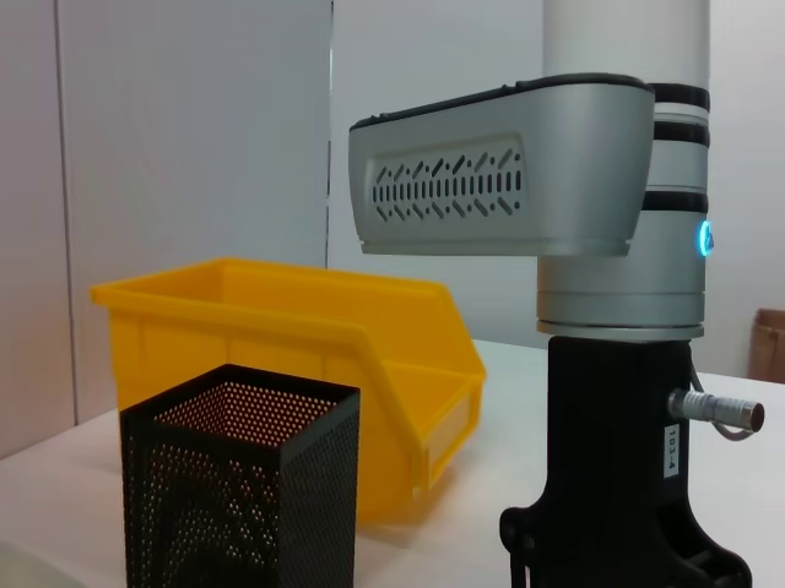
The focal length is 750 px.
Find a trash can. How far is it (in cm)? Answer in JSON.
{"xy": [241, 456], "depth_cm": 27.2}
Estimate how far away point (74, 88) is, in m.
0.520
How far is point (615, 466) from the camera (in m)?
0.236
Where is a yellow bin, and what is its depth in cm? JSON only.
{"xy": [388, 337], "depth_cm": 52.5}
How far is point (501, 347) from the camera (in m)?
0.793
